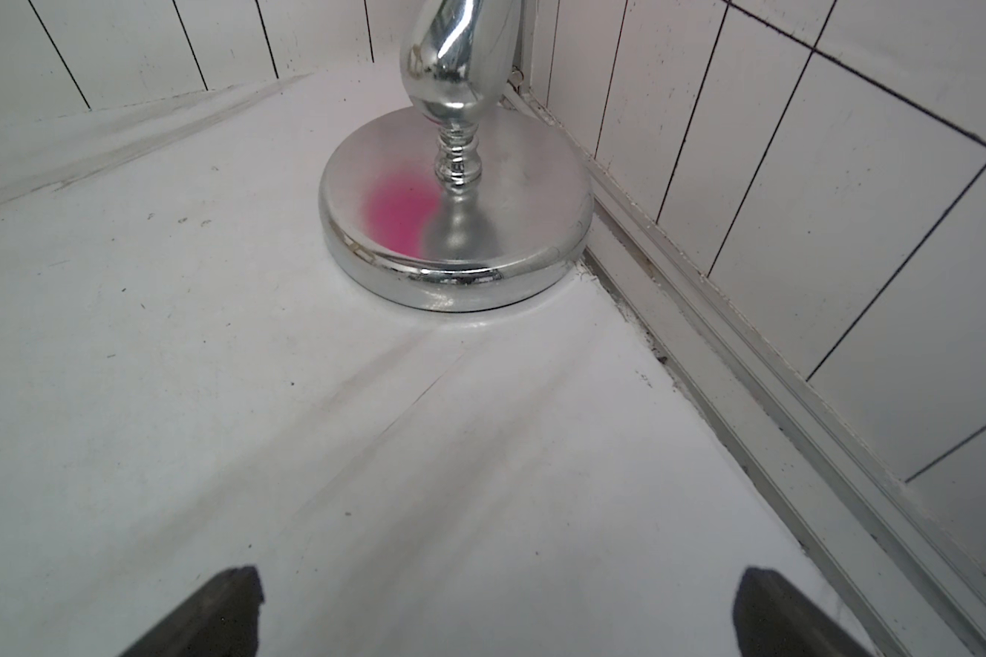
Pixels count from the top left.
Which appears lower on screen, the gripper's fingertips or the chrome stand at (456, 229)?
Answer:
The gripper's fingertips.
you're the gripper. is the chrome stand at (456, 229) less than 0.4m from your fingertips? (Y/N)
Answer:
Y.
